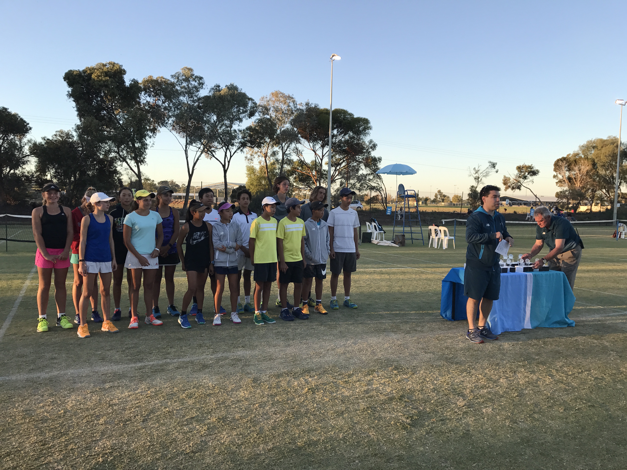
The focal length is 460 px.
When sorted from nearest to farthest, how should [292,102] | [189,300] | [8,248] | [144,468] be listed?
[144,468] → [189,300] → [8,248] → [292,102]

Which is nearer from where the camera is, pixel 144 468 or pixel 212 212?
pixel 144 468

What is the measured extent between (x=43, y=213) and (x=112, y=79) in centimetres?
3341

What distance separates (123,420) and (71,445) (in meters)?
0.41

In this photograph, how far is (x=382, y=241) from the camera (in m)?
19.6

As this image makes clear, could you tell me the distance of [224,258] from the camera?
6.28 meters

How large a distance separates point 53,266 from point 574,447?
573cm

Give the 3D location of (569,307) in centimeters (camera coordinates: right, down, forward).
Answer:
(357, 101, 639)

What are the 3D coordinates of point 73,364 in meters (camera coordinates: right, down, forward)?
(-2.40, 1.30, 4.58)

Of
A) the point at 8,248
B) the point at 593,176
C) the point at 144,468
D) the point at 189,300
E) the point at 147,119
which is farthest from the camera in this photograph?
the point at 593,176

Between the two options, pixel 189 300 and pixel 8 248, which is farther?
pixel 8 248

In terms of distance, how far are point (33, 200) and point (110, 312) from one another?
34808 millimetres

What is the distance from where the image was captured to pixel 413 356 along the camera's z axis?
16.2ft

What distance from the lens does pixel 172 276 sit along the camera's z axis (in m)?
6.54

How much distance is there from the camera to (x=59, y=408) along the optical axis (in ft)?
11.7

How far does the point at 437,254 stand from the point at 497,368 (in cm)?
1176

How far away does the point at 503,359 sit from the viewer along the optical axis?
4.84m

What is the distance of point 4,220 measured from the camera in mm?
28672

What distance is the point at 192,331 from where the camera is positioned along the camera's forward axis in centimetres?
589

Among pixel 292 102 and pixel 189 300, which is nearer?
pixel 189 300

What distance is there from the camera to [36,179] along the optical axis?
38094 millimetres

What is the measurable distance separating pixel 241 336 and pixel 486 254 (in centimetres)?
309

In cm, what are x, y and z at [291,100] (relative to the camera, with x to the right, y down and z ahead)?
(-216, -1292, 4406)
